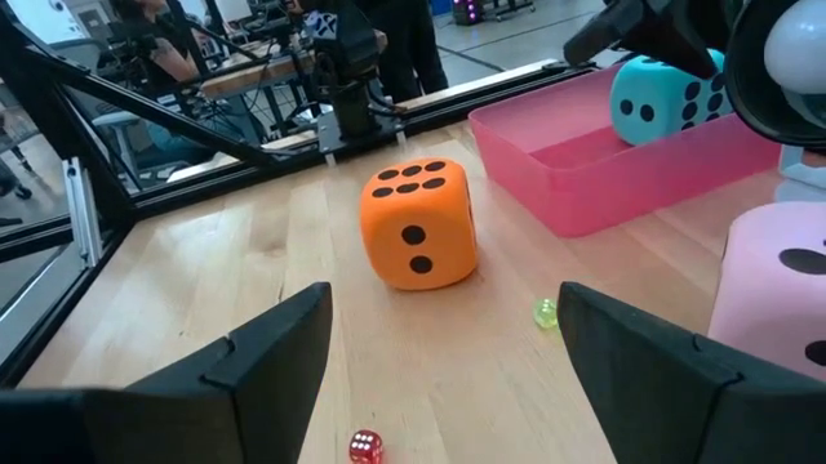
Relative to the gripper, the green die @ 546,313 is on the right.
In the wrist view, the vertical jog that puts the tool tip in line with the green die @ 546,313 is 92 millimeters down.
